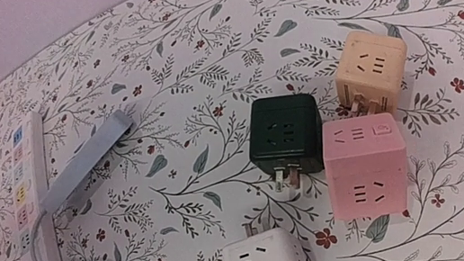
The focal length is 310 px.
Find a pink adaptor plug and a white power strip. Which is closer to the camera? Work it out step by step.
Pink adaptor plug: pixel (364, 147), depth ≈ 20.5 cm
White power strip: pixel (29, 163), depth ≈ 39.4 cm
Comparison: 20.5 < 39.4
Answer: pink adaptor plug
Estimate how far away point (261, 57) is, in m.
0.34
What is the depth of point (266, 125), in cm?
25.3
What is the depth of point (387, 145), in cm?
20.0
